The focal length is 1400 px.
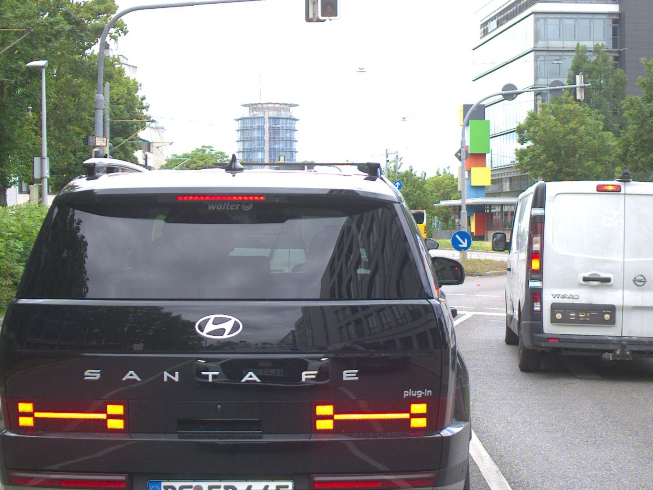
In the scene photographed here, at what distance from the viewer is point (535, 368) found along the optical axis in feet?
45.7

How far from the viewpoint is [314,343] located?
494 cm

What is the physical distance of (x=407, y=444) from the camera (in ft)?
16.2

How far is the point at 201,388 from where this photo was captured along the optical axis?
4.77m

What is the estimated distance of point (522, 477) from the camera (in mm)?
8321

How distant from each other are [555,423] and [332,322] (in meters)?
6.21

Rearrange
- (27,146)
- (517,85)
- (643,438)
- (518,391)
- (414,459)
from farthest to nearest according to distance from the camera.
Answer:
(27,146) → (517,85) → (518,391) → (643,438) → (414,459)

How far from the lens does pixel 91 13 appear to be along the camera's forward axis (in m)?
49.1

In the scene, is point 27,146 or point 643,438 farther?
point 27,146

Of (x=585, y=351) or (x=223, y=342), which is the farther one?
(x=585, y=351)

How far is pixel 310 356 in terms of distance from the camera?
191 inches

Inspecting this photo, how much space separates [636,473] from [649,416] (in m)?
2.61

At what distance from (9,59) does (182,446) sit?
4016cm

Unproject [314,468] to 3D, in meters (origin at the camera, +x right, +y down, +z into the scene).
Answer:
(-0.04, 0.79, 4.96)

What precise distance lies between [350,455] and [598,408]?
6938mm

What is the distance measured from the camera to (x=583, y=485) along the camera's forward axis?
26.8 feet

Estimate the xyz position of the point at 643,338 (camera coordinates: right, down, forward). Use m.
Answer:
(3.02, 0.89, 13.27)

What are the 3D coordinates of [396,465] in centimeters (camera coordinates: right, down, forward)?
(24, 77, 491)

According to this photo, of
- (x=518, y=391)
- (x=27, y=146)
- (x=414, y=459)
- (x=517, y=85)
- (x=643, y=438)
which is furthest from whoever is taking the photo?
(x=27, y=146)

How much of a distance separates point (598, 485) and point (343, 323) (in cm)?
380

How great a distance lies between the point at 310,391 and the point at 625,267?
29.5 feet

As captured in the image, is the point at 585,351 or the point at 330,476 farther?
the point at 585,351

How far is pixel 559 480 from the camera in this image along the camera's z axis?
829 cm
